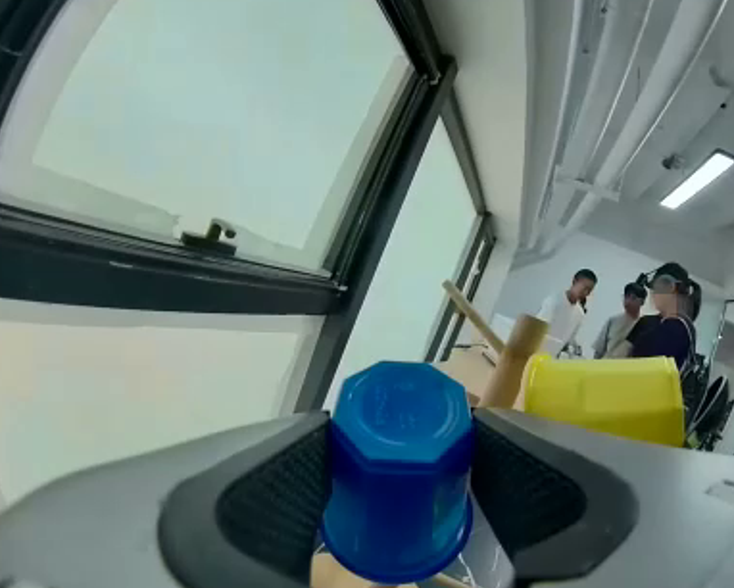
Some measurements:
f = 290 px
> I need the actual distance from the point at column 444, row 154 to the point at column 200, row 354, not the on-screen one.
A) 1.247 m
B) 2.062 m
A) 1.247 m
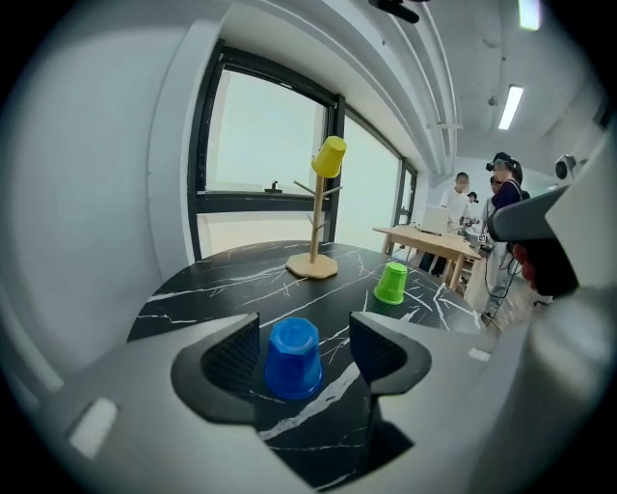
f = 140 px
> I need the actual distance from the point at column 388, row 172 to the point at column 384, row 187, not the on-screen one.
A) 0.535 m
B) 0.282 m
B) 0.282 m
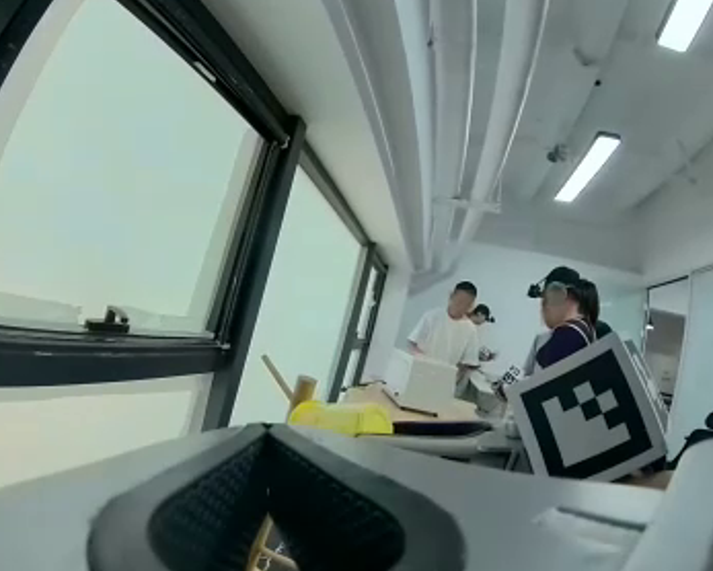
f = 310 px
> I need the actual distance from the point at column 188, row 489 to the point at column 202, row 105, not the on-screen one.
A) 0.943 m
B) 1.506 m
A) 0.943 m
